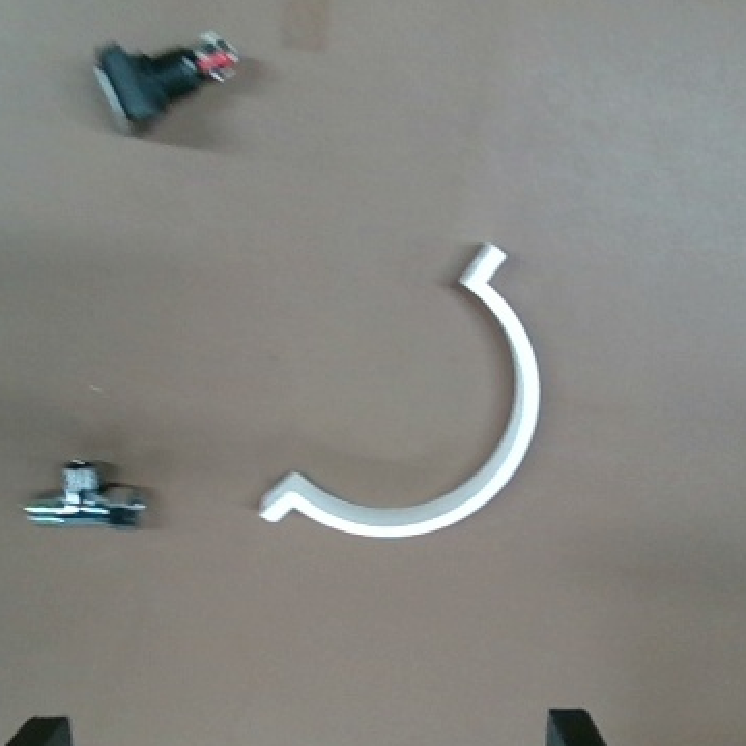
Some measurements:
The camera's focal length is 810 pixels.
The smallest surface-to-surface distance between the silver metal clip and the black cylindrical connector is 180 mm.
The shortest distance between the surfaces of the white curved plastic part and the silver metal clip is 67 mm.
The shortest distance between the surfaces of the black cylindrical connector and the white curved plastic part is 151 mm.
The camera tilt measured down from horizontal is 77 deg.
